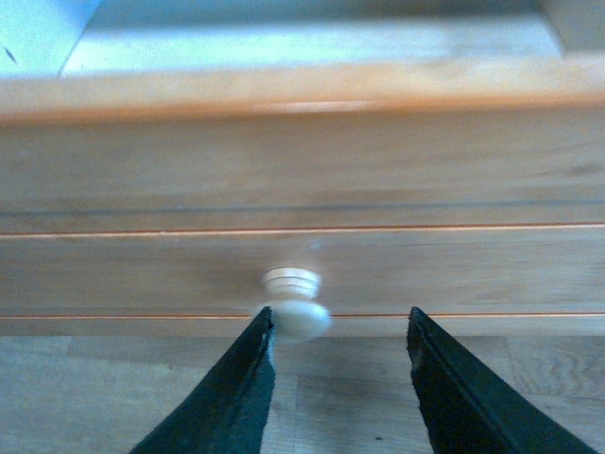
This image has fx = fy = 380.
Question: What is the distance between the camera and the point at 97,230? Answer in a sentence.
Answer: Looking through the camera, the point at 97,230 is about 9.6 centimeters away.

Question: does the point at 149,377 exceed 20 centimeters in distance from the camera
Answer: Yes.

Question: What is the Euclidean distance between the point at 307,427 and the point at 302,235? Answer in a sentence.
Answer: The direct distance between the point at 307,427 and the point at 302,235 works out to 35.9 centimeters.

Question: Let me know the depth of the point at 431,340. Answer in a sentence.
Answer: The point at 431,340 lies at roughly 8.3 centimeters from the camera.

